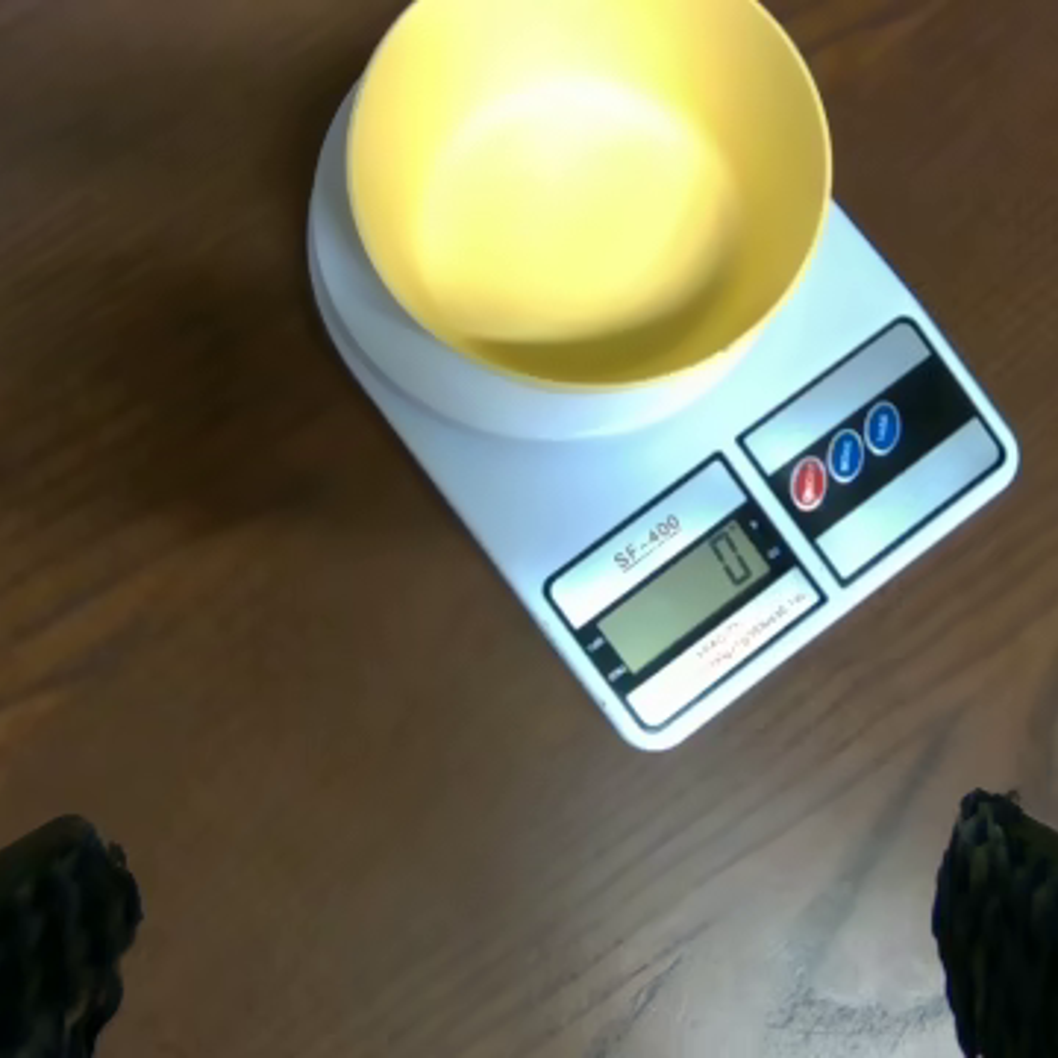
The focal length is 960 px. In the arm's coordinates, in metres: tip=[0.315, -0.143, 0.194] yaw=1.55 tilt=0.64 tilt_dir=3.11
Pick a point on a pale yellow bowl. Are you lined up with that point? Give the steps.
Pale yellow bowl: pixel (592, 136)
Going straight down, the gripper lands at: (526, 759)
Gap right in the picture: about 0.017 m
Gap up in the picture: about 0.180 m
Picture right, in the arm's axes = (cos(yaw), sin(yaw)) = (cos(1.55), sin(1.55)) = (0.021, 1.000)
Picture up, in the arm's axes = (-sin(yaw), cos(yaw)) = (-1.000, 0.021)
Move = gap right * picture right + gap up * picture up = 0.017 * (0.021, 1.000) + 0.180 * (-1.000, 0.021) = (-0.180, 0.021) m
Target = tip + move = (0.315, -0.143) + (-0.180, 0.021) = (0.135, -0.122) m
Distance to move = sqrt((-0.180)^2 + 0.021^2) = 0.181 m
Lined up (within 0.02 m)? 0.181 >= 0.02, so no
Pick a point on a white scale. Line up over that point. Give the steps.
White scale: pixel (695, 530)
Going straight down, the gripper lands at: (526, 759)
Gap right in the picture: about 0.049 m
Gap up in the picture: about 0.067 m
Picture right, in the arm's axes = (cos(yaw), sin(yaw)) = (cos(1.55), sin(1.55)) = (0.021, 1.000)
Picture up, in the arm's axes = (-sin(yaw), cos(yaw)) = (-1.000, 0.021)
Move = gap right * picture right + gap up * picture up = 0.049 * (0.021, 1.000) + 0.067 * (-1.000, 0.021) = (-0.066, 0.050) m
Target = tip + move = (0.315, -0.143) + (-0.066, 0.050) = (0.249, -0.093) m
Distance to move = sqrt((-0.066)^2 + 0.050^2) = 0.083 m
Lined up before the move (within 0.02 m)? 0.083 >= 0.02, so no
